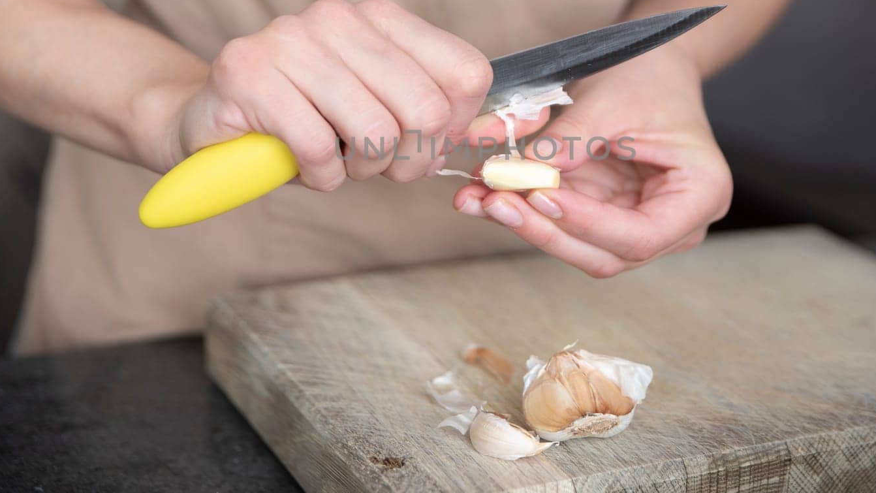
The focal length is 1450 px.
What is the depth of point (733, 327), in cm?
59.0
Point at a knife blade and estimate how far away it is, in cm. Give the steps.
Position in the image: (587, 53)
Edges: (480, 110), (724, 5)
Size in the image = sqrt((724 - 480)**2 + (110 - 5)**2) = 266 px
Actual size ~ 9.4 cm
Distance = focal length * actual size / size in the image = 1450 * 9.4 / 266 = 51.2 cm
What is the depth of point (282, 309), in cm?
57.2
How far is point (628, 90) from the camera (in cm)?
55.7
